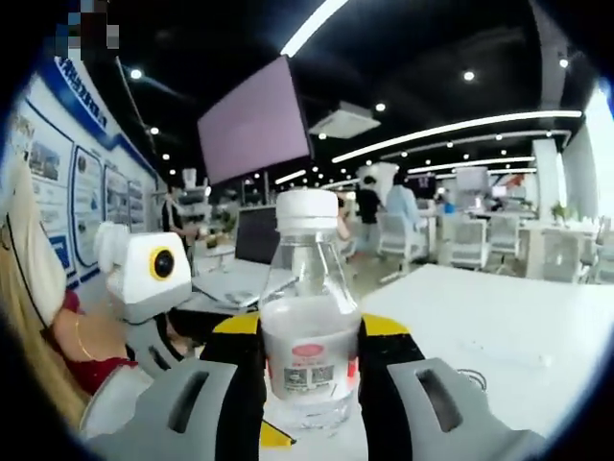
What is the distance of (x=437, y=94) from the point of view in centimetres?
225.6

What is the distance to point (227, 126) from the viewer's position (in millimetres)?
686

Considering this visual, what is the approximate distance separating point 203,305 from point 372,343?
0.144 m

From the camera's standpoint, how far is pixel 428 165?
4.731 m

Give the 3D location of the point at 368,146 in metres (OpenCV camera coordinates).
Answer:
(1.419, -1.970, 4.591)

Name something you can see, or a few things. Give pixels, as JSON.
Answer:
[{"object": "dark cable coil", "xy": [473, 376]}, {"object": "white tabletop", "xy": [508, 327]}, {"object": "clear water bottle", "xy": [311, 336]}]

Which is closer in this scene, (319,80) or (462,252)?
(462,252)

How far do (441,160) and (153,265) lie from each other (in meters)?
5.975

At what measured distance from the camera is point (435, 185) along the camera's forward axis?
2874 mm

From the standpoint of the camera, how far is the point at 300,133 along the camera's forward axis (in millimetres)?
521

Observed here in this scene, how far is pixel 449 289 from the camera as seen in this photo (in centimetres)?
67.5

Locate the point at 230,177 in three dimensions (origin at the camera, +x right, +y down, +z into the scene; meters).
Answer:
(-0.320, -0.198, 0.753)

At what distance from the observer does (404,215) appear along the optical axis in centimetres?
229.5

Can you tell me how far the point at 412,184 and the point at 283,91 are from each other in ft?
10.385

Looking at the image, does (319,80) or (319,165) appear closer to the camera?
(319,80)

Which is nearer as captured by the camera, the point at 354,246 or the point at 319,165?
the point at 354,246

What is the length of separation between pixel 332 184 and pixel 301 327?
16.823 ft

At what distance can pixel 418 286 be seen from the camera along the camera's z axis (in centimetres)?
76.7
